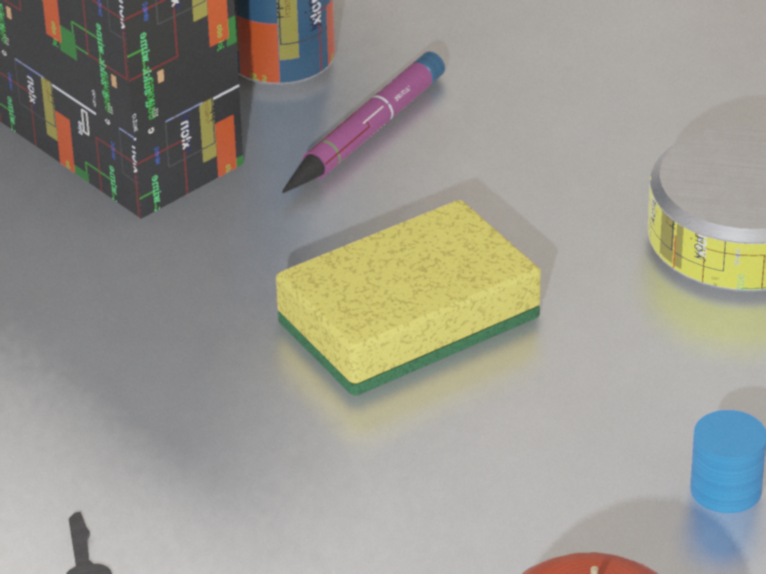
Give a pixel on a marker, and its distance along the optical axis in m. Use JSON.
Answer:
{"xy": [368, 120], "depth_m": 1.348}

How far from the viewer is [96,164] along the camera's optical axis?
1.318 meters

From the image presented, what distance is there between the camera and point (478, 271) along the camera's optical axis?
1.233m

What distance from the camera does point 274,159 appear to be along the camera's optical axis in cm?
134.5

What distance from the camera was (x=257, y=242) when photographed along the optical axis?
1.296m

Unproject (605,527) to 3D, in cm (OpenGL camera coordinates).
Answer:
(8.9, -9.6, -114.6)

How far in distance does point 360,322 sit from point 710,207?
0.166m

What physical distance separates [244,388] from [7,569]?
140 millimetres

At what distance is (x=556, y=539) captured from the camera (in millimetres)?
1141

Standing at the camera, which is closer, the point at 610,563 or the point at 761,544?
the point at 610,563

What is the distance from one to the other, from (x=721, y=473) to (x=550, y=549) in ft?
0.243

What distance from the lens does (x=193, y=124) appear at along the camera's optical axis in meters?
1.305

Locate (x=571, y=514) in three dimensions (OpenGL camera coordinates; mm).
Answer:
(75, -91, -1152)

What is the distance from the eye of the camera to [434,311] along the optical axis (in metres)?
1.212

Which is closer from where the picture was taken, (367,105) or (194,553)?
(194,553)

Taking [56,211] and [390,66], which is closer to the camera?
[56,211]

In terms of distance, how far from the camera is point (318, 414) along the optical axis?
120.2cm

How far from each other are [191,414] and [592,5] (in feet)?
1.181
